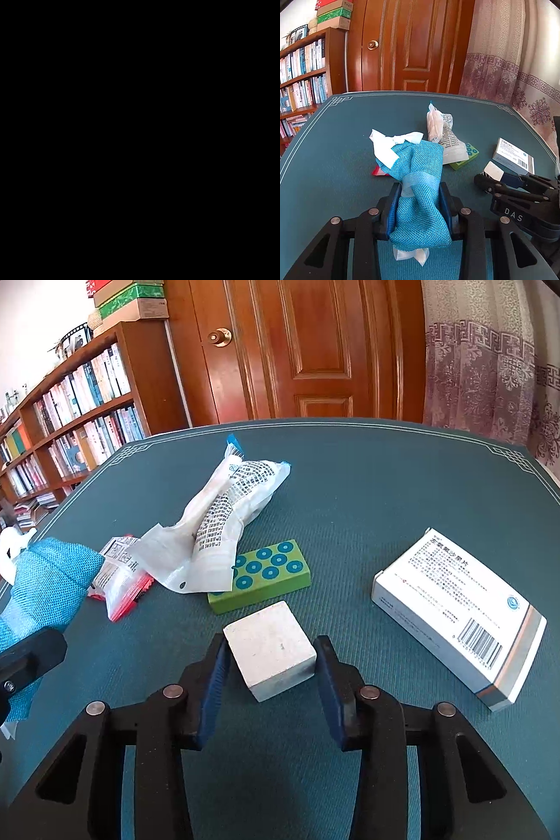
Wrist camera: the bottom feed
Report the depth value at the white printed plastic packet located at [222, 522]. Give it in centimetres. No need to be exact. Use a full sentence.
In this image, the depth of the white printed plastic packet located at [222, 522] is roughly 16 centimetres.
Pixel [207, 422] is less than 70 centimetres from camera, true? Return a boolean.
False
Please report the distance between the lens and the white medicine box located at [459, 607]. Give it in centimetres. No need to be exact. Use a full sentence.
The distance from the camera to the white medicine box located at [459, 607] is 11 centimetres.
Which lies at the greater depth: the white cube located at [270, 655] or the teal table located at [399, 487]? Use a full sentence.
From the camera's viewpoint, the farther of the white cube located at [270, 655] and the teal table located at [399, 487] is the teal table.
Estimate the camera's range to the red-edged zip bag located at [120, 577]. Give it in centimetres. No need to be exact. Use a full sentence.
The red-edged zip bag located at [120, 577] appears at a camera distance of 15 centimetres.
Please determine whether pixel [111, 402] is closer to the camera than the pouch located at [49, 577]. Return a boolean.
False
